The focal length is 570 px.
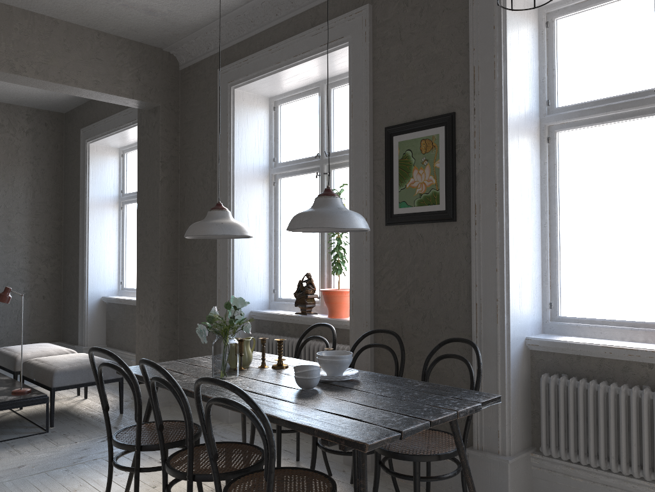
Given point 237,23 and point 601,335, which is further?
point 237,23

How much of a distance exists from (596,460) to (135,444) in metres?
2.24

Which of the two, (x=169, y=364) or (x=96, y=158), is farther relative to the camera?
(x=96, y=158)

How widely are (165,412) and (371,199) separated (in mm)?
2832

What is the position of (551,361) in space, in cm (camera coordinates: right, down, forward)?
(106, 61, 301)

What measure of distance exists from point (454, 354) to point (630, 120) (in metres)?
1.52

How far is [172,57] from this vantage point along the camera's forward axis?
534cm

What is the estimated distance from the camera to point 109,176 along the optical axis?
7063 millimetres

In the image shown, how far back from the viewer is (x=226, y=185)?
476 cm

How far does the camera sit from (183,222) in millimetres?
5301

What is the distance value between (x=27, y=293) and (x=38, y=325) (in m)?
0.42

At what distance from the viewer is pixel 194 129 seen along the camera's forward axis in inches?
204

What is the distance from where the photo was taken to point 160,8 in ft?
14.6

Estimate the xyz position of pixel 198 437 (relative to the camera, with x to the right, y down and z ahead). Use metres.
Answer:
(-0.78, 0.97, 2.88)

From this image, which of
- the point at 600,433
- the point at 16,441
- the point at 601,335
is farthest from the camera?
the point at 16,441

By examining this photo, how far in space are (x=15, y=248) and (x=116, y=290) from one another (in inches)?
53.7

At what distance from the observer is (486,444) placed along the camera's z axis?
9.83 feet

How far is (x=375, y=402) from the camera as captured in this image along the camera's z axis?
2361mm

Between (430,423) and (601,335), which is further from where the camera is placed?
(601,335)

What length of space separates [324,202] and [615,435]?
178 cm

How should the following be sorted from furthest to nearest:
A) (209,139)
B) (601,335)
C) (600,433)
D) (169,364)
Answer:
(209,139) > (169,364) > (601,335) > (600,433)

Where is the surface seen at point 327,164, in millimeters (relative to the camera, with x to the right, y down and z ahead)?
(-192, -642, 4497)

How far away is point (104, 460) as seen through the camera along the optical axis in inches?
148
